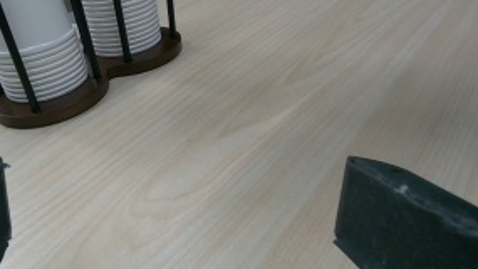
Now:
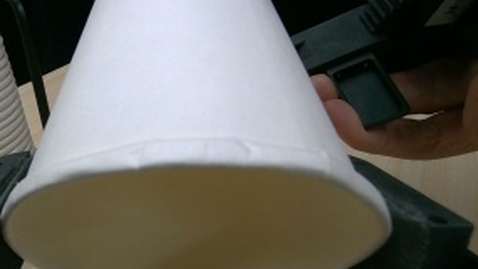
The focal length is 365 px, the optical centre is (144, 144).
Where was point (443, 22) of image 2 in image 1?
out of view
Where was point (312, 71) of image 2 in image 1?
out of view
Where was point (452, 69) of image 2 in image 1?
out of view
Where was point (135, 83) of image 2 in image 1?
out of view
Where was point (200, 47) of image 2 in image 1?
out of view
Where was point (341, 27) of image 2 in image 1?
out of view
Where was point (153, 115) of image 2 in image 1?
out of view
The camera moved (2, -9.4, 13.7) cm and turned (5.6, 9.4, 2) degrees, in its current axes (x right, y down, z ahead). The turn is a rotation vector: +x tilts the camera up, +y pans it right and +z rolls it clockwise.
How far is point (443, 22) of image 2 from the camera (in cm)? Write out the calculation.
In image 1: out of view, so can't triangulate
Estimated depth ≈ 12.7 cm
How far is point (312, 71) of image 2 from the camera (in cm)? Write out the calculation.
In image 1: out of view, so can't triangulate
Estimated depth ≈ 14.2 cm
